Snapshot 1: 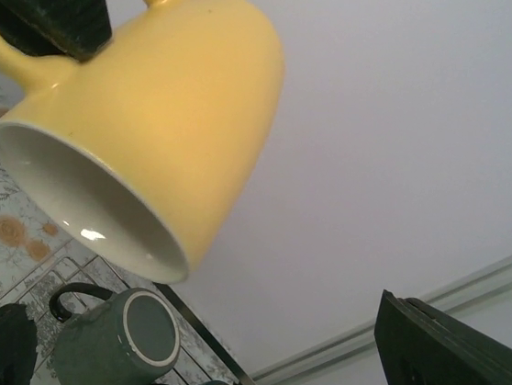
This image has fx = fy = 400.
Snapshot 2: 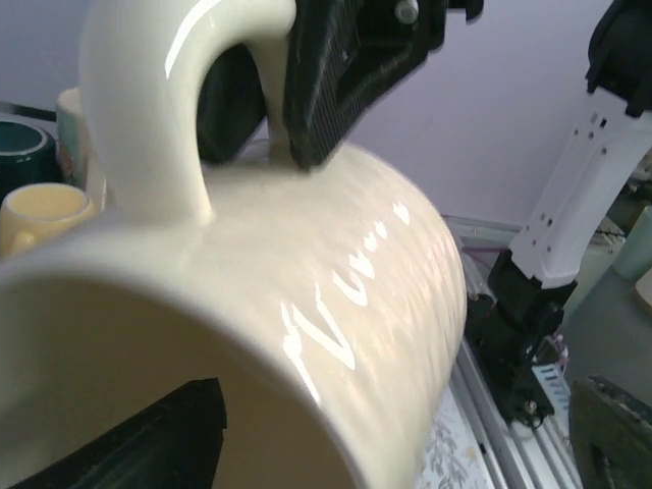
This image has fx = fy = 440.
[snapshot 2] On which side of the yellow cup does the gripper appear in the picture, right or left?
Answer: right
